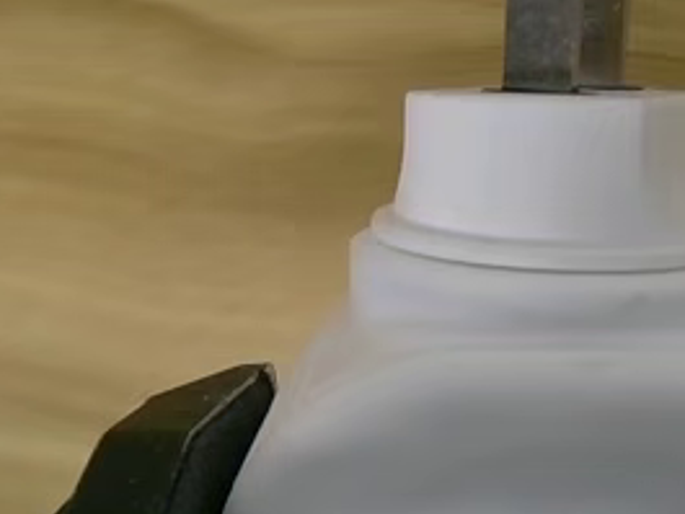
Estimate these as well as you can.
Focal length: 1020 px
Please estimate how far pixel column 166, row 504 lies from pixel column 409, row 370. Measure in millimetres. 20 mm
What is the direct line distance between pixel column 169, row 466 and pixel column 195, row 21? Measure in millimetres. 86 mm
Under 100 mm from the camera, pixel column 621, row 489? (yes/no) Yes
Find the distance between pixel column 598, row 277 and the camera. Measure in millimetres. 74 mm
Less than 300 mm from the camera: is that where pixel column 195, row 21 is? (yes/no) Yes
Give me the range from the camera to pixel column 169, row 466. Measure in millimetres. 77 mm
